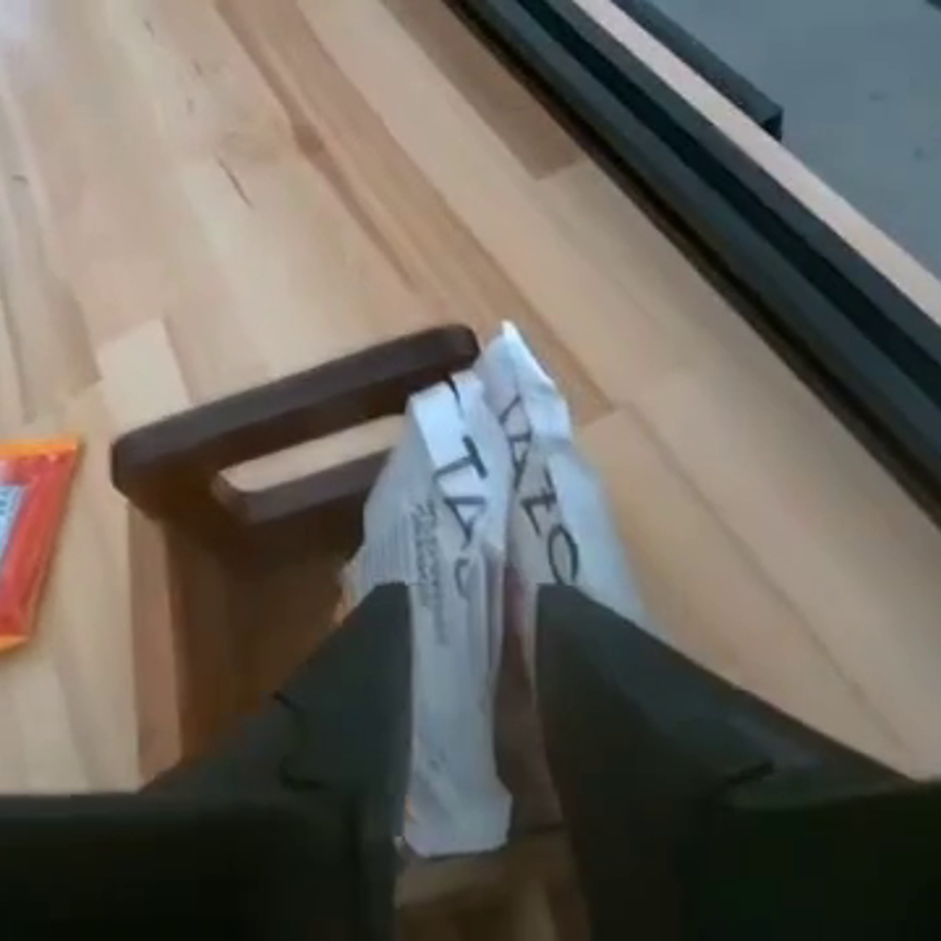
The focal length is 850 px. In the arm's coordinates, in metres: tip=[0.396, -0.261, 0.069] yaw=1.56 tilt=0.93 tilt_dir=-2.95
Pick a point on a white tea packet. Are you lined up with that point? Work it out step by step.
White tea packet: at (437, 500)
Spot straight below the gripper: (485, 632)
Gap right in the picture ≈ -0.006 m
Gap up in the picture ≈ 0.019 m
Picture right, in the arm's axes = (cos(yaw), sin(yaw)) = (cos(1.56), sin(1.56)) = (0.011, 1.000)
Picture up, in the arm's axes = (-sin(yaw), cos(yaw)) = (-1.000, 0.011)
Move = gap right · picture right + gap up · picture up = -0.006 · (0.011, 1.000) + 0.019 · (-1.000, 0.011) = (-0.019, -0.006) m
New position = tip + move = (0.396, -0.261) + (-0.019, -0.006) = (0.377, -0.267) m
Length of the move = √((-0.019)² + (-0.006)²) = 0.01992 m
Lined up (within 0.02 m)? 0.01992 < 0.02, so yes
